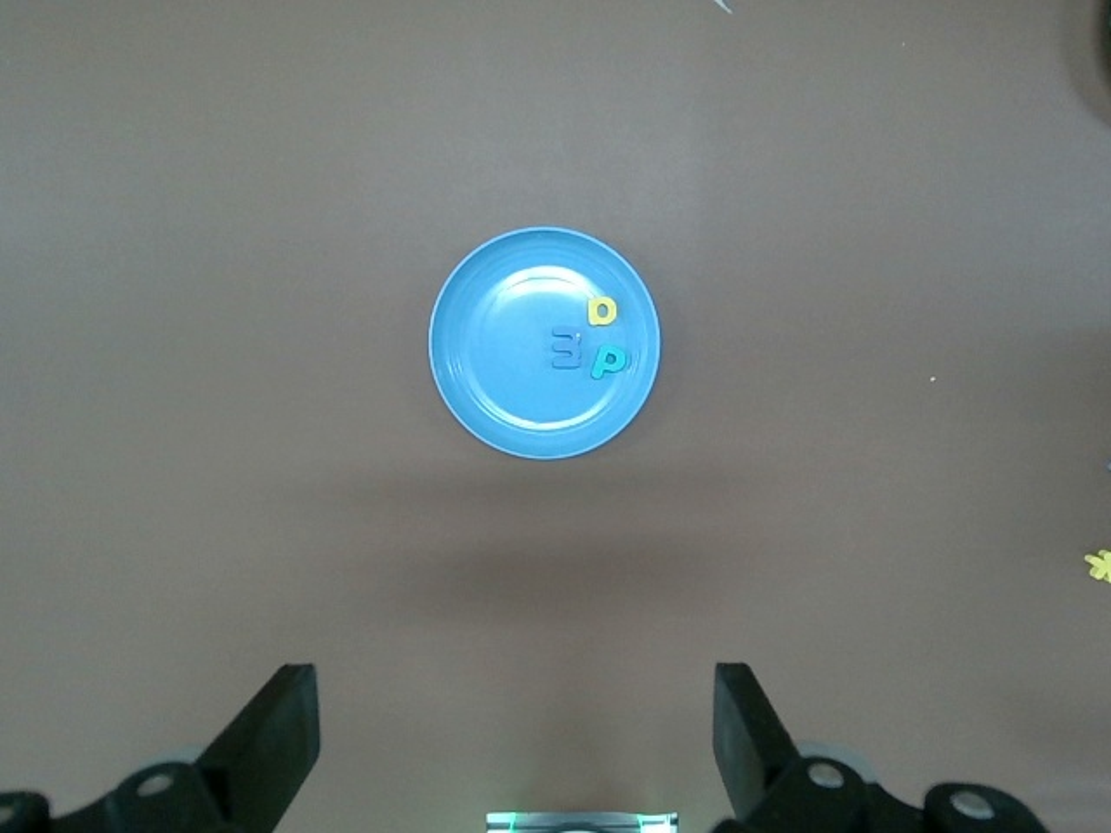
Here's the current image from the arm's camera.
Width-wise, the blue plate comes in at 197 mm.
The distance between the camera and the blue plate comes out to 587 mm.
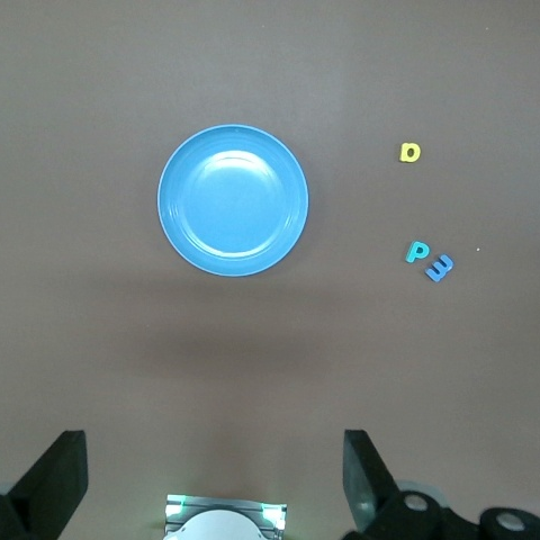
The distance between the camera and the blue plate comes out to 583 mm.
